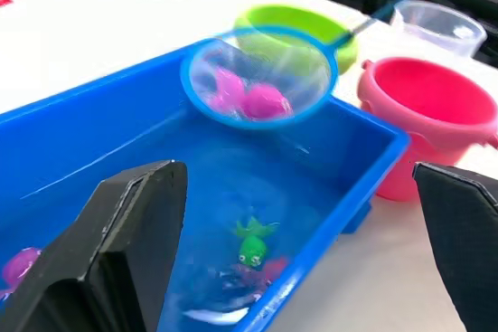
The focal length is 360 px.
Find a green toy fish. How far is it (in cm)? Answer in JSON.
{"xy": [253, 248], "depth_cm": 22.8}
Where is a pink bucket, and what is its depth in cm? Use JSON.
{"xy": [446, 112], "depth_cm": 32.4}
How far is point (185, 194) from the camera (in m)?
0.10
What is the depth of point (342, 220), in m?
0.19
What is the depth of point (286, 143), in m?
0.29
